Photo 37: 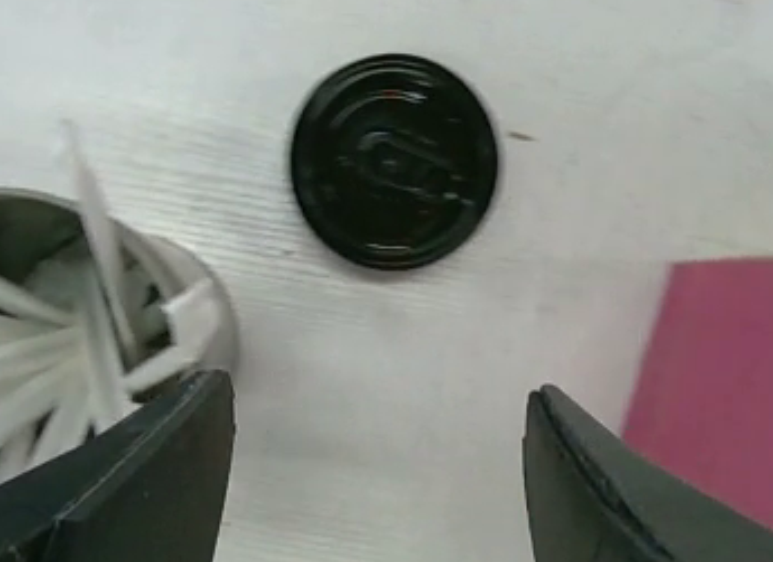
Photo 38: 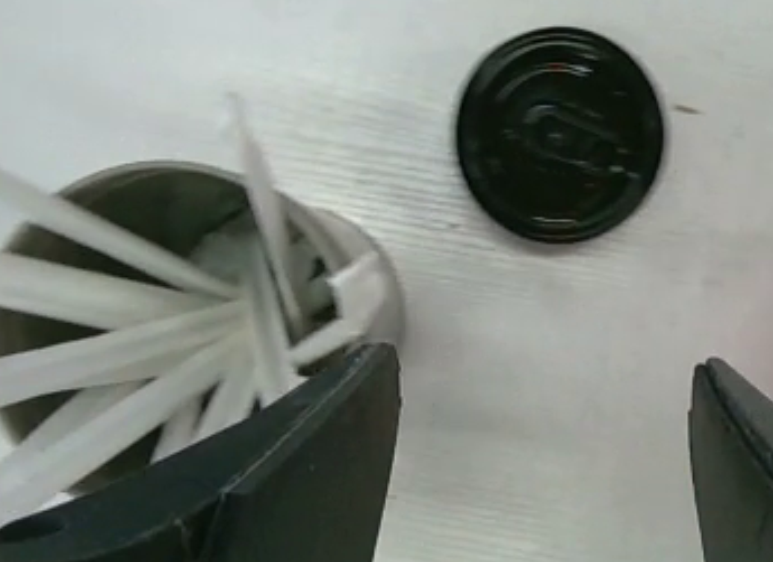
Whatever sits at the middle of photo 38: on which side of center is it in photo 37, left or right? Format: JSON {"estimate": "left"}
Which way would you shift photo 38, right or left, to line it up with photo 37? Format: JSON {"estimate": "left"}
